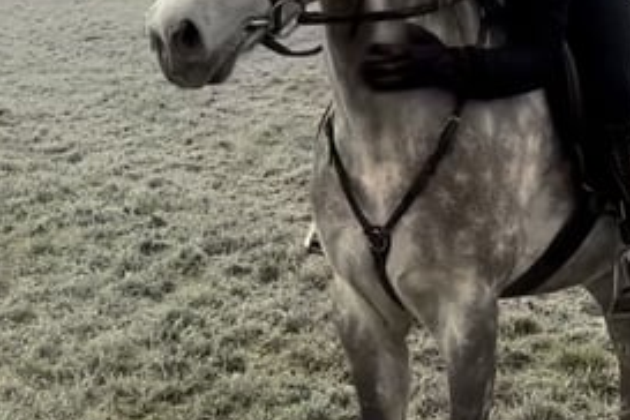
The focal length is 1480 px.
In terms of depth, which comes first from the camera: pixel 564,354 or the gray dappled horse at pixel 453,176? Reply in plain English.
The gray dappled horse at pixel 453,176 is nearer.
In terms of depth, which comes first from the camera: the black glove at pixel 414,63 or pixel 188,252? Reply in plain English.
The black glove at pixel 414,63 is nearer.
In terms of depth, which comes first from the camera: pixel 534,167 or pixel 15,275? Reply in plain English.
Pixel 534,167 is nearer.
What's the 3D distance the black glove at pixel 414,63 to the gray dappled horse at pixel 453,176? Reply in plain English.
Roughly 0.23 m.
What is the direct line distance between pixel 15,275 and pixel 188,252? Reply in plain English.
Close to 0.45 m.
